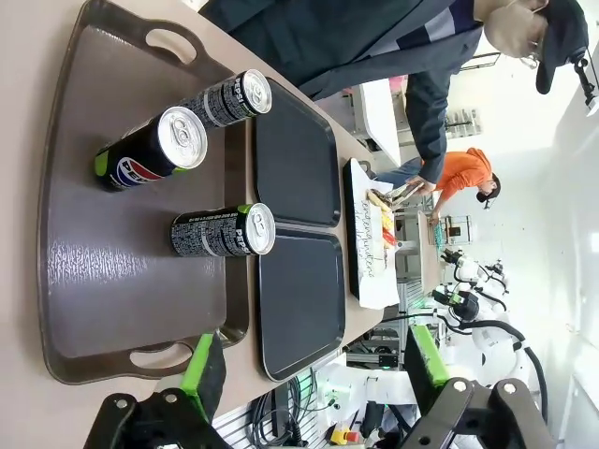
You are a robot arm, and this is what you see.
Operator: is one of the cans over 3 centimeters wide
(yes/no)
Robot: yes
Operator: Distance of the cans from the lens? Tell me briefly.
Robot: 32.2 centimeters from the camera.
